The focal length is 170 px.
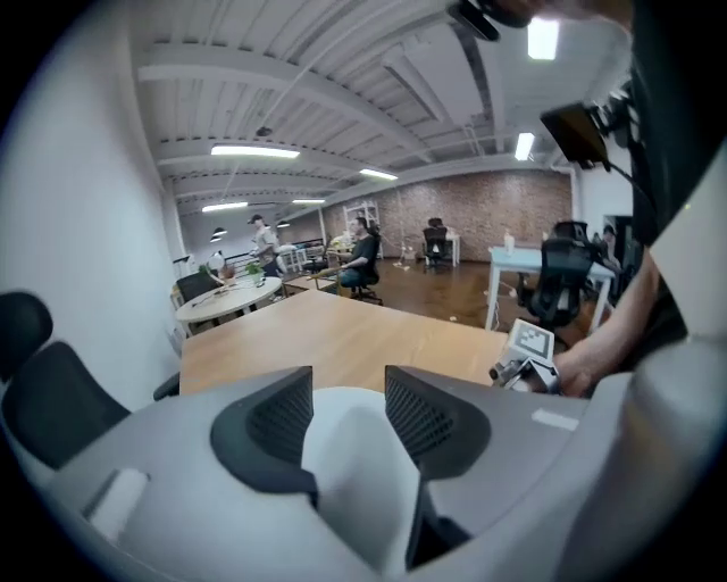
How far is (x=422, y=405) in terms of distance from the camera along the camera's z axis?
0.228 feet

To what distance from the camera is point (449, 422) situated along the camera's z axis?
0.194ft

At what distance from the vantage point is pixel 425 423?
0.219 feet

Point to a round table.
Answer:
(226,299)

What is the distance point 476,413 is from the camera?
0.175 feet
